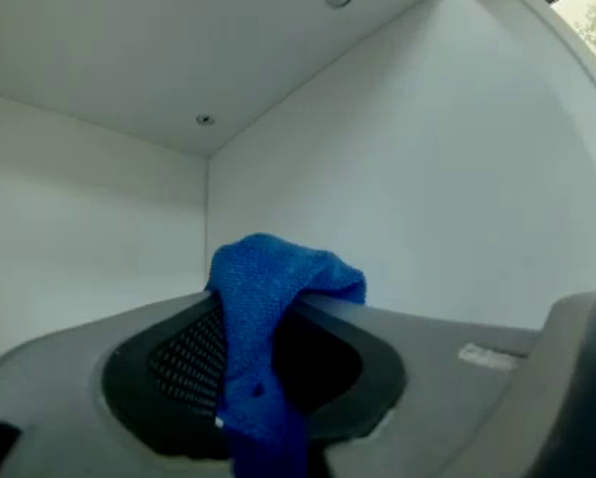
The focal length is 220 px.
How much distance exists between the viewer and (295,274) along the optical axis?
10.5 cm

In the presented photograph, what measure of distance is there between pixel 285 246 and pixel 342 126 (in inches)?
2.82

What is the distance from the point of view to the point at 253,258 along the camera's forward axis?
10.2cm

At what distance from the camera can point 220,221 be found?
18.6 centimetres

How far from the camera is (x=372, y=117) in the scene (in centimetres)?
10.5

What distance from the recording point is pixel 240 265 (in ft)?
0.33

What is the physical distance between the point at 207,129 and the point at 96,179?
0.10 metres

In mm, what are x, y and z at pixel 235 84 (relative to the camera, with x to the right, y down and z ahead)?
(-37, -100, 121)

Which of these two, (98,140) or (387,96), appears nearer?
(387,96)

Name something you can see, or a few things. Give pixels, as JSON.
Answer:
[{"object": "cloth", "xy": [262, 370]}]

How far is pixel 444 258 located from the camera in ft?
0.28

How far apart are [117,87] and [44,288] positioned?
149 mm

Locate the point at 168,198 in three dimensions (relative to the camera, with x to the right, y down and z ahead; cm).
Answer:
(-11.3, -3.2, 17.5)

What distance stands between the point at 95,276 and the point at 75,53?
15.2 cm

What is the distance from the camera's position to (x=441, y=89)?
0.08 metres

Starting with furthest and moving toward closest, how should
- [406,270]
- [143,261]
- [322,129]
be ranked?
[143,261] > [322,129] > [406,270]

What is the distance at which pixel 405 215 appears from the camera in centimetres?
9.7

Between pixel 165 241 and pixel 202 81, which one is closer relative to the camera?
pixel 202 81
